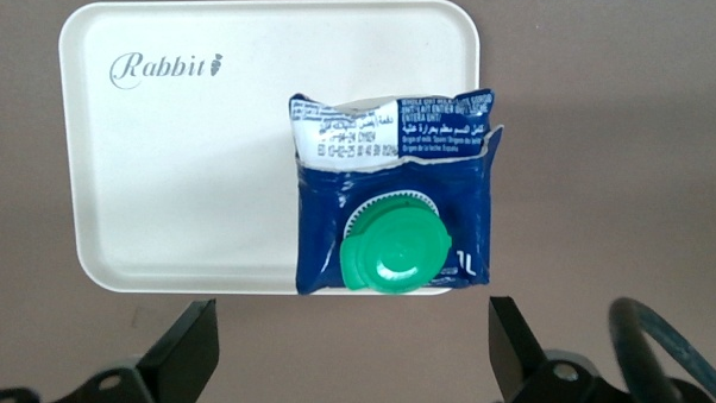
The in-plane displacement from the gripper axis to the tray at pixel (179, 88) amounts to 13.9 cm left and 7.6 cm up.
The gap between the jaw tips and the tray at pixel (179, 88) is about 24.6 cm.
